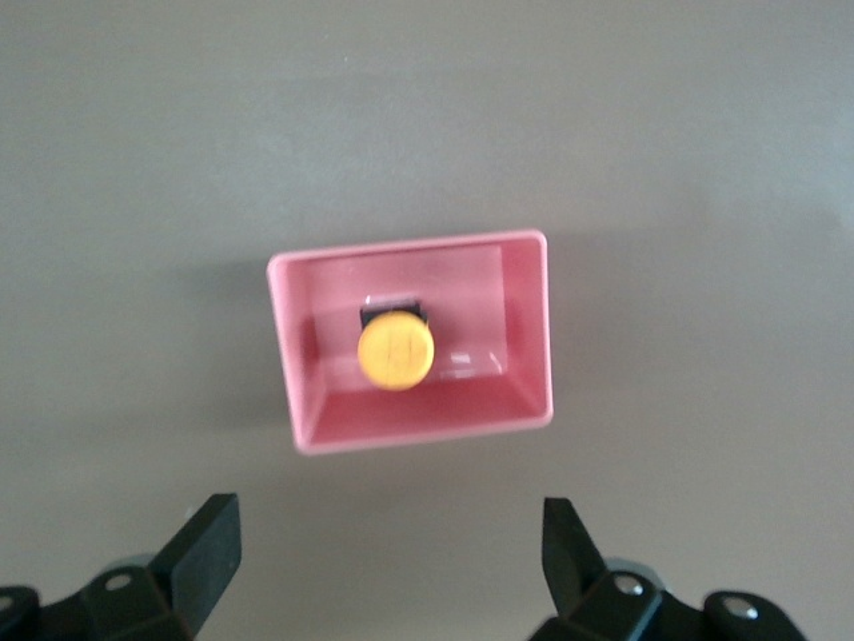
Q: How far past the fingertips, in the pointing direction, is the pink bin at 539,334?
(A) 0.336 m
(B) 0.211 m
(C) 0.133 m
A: C
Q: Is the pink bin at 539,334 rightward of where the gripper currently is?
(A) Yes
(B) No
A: A
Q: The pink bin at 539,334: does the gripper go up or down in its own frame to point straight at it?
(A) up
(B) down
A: A
